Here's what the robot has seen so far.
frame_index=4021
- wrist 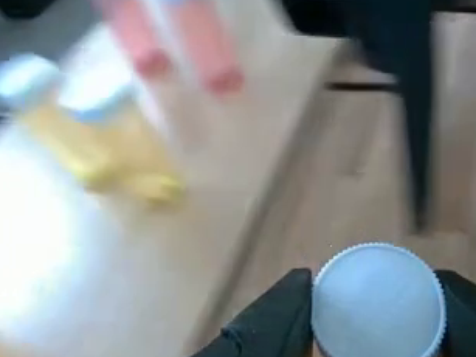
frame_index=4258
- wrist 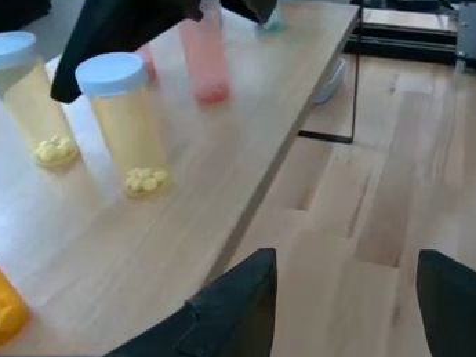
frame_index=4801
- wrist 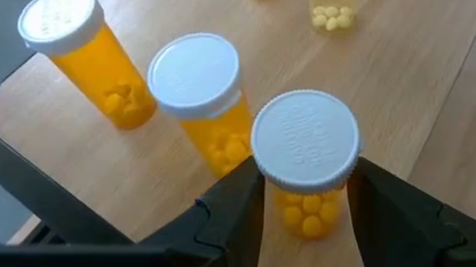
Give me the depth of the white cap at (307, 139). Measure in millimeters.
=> 85 mm
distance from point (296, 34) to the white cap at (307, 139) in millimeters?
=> 107 mm
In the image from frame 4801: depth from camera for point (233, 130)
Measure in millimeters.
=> 121 mm
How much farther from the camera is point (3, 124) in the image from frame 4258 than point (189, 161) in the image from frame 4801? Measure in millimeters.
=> 124 mm
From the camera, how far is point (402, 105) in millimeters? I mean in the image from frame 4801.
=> 150 mm
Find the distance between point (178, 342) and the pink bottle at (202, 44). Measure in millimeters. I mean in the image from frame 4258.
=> 221 mm
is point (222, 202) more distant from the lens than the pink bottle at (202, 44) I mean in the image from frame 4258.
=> Nope
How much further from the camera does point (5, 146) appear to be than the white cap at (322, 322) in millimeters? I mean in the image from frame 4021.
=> 235 mm
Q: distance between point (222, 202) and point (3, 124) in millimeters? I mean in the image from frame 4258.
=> 153 mm
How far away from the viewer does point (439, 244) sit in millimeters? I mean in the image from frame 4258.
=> 349 mm
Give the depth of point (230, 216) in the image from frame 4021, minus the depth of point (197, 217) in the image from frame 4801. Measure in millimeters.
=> 152 mm
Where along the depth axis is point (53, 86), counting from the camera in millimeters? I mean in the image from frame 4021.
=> 236 mm
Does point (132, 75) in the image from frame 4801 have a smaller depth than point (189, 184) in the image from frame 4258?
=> Yep
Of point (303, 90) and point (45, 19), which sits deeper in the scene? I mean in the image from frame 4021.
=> Point (45, 19)
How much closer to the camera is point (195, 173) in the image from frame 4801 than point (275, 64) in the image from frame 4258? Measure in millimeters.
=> 156 mm
